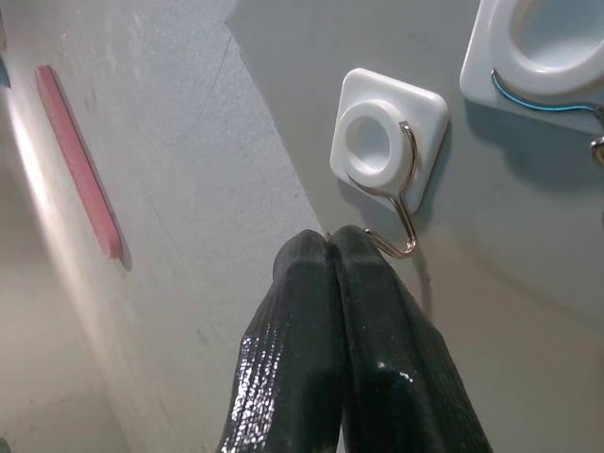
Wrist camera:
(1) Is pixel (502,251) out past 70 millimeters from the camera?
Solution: Yes.
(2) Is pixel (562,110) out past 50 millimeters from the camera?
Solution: Yes.
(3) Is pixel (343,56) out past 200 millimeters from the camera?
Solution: No.
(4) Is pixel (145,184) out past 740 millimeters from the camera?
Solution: No.
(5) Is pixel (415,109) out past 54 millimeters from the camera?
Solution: Yes.
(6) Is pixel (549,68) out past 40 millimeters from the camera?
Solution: Yes.
